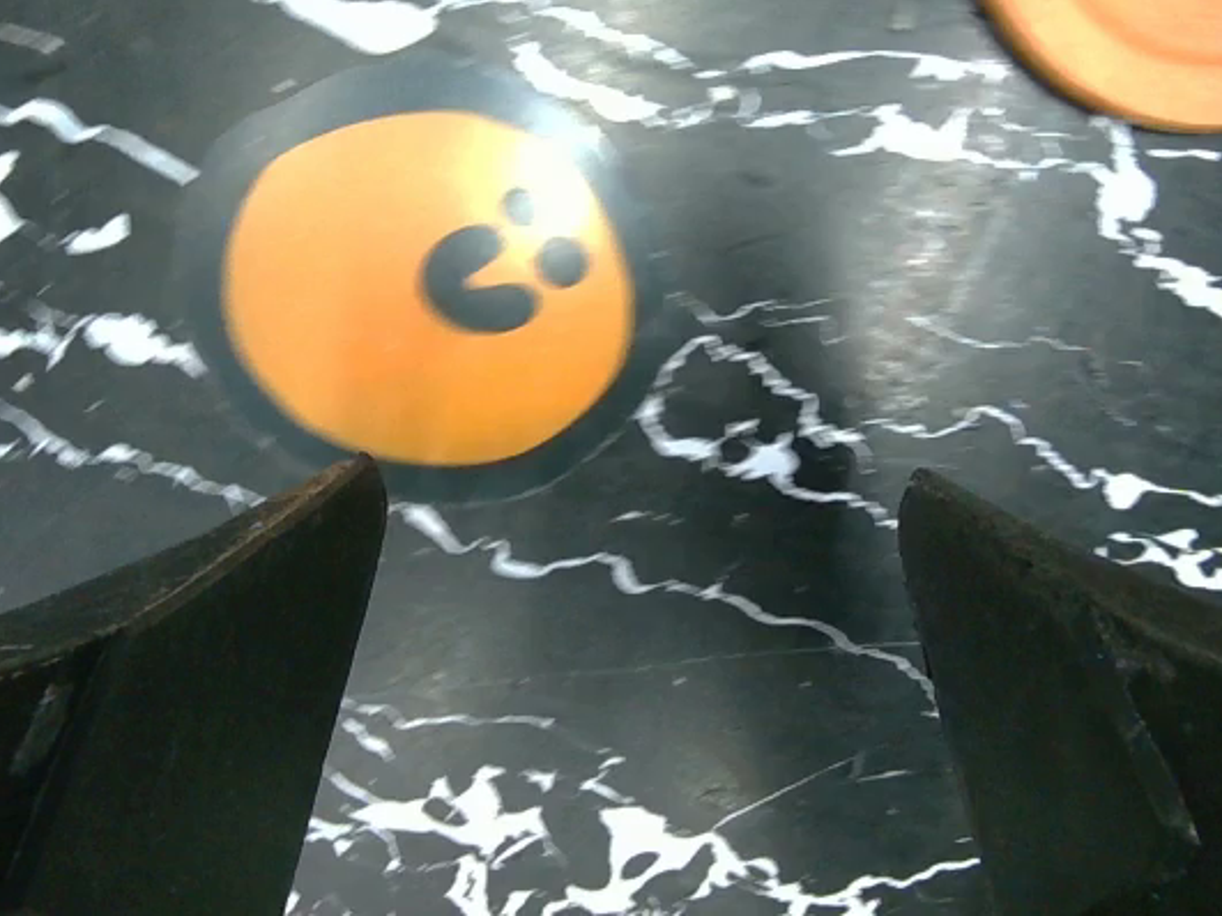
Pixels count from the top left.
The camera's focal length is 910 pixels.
How broad is the dark-rimmed orange coaster @ (x=419, y=272)? -> 0.085 m
Please report the distance between the lens and the dark-rimmed orange coaster @ (x=419, y=272). -> 0.166 m
